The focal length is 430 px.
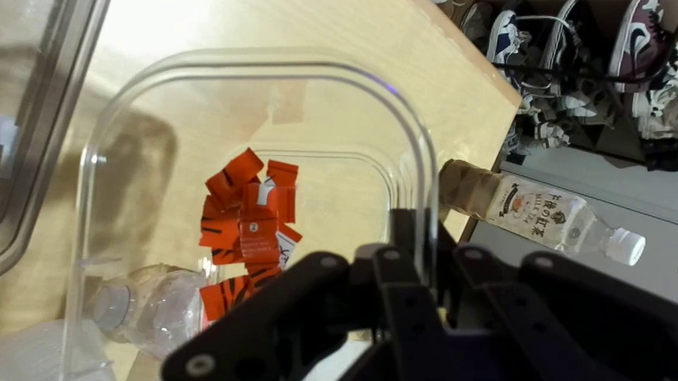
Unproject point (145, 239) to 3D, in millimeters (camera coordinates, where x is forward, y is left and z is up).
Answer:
(321, 145, -37)

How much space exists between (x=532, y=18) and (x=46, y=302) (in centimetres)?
158.7

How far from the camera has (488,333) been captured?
92 millimetres

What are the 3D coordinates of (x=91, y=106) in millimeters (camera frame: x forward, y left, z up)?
(274, 158, 53)

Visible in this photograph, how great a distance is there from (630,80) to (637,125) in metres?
0.376

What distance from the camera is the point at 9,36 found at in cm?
23.8

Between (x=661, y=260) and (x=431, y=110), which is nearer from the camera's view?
(x=431, y=110)

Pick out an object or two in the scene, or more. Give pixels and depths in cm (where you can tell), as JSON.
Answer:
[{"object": "milk tea bottle", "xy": [535, 217], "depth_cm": 44.7}, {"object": "clear plastic container", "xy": [84, 196]}]

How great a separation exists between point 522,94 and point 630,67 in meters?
0.408

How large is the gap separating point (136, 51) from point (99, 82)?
0.031 metres

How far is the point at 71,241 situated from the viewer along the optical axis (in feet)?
0.950

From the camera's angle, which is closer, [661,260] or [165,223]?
[165,223]

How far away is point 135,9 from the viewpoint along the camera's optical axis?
274 millimetres

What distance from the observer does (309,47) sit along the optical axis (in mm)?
362

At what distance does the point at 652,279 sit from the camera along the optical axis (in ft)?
5.431

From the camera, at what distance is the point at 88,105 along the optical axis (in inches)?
10.73

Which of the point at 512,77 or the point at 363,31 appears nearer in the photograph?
the point at 363,31

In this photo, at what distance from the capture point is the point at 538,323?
8.7 cm
